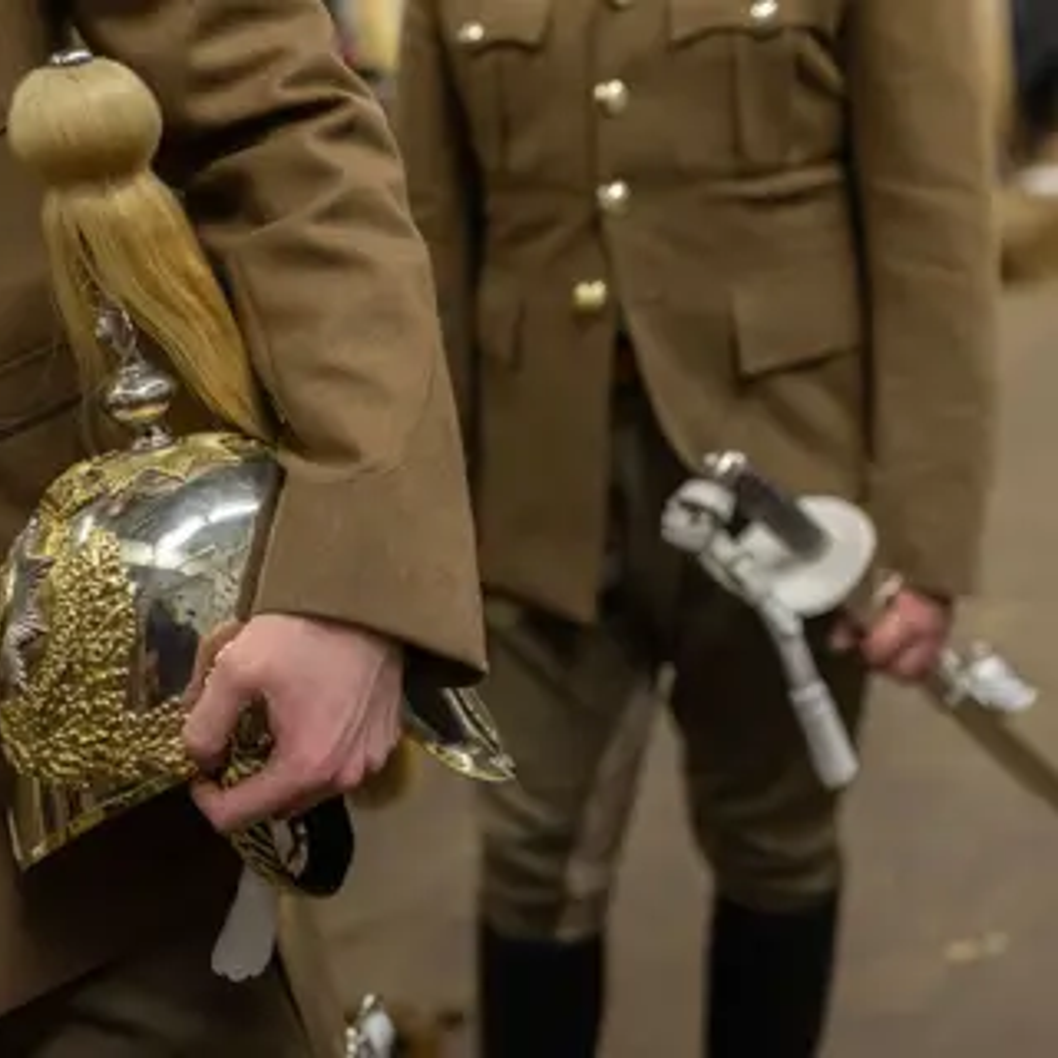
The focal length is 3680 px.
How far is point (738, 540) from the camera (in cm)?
312.1
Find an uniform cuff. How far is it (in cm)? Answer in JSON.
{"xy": [381, 567], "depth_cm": 216.3}
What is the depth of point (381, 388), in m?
2.187
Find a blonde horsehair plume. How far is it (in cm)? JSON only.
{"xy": [127, 233], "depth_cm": 220.3}
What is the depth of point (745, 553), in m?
3.115
